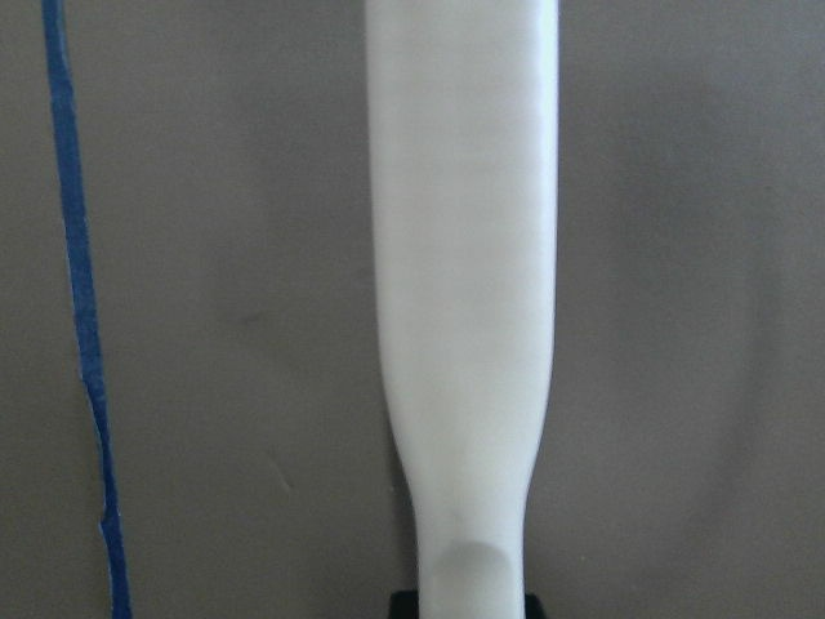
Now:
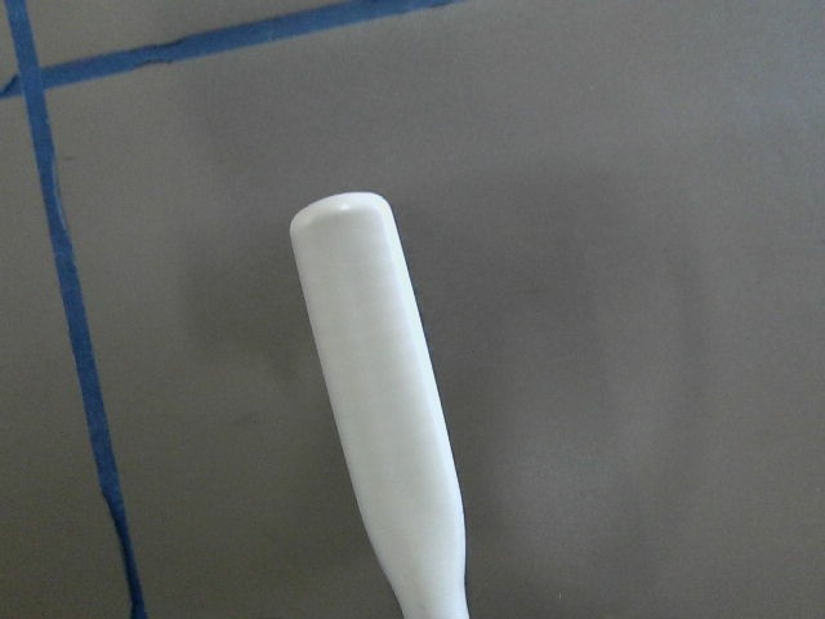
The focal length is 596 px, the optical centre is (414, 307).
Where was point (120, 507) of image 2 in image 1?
[102, 398]
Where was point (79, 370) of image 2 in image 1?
[68, 237]
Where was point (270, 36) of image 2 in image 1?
out of view
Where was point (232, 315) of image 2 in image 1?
[252, 195]
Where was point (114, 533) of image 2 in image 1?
[92, 425]
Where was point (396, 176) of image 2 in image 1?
hidden
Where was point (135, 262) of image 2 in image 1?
[146, 118]
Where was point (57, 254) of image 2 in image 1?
[54, 97]
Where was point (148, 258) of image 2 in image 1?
[161, 115]
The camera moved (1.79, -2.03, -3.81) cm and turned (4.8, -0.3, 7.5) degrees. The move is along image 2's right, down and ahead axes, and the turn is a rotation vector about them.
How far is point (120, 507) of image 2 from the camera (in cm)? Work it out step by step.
Match in image 1: (102, 398)
Lens distortion: small
Corrected for the turn = (102, 398) rotated by (-4.8, 0.3, -7.5) degrees = (118, 490)
Parallax in y = 490 - 507 = -17 px
Pixels from centre = 490 - 307 = 183 px
Depth = (focal length × move down - pixels from centre × move ahead) / parallax = (596 × (-2.03) - 183 × (-3.81)) / (-17) = (-1209.88 - (-697.23)) / (-17) = -512.65 / (-17) = 30.2 cm
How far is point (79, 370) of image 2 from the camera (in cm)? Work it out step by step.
Match in image 1: (68, 237)
Lens distortion: small
Corrected for the turn = (68, 237) rotated by (-4.8, 0.3, -7.5) degrees = (70, 332)
Parallax in y = 332 - 370 = -38 px
Pixels from centre = 332 - 307 = 25 px
Depth = (focal length × move down - pixels from centre × move ahead) / parallax = (596 × (-2.03) - 25 × (-3.81)) / (-38) = (-1209.88 - (-95.25)) / (-38) = -1114.63 / (-38) = 29.3 cm
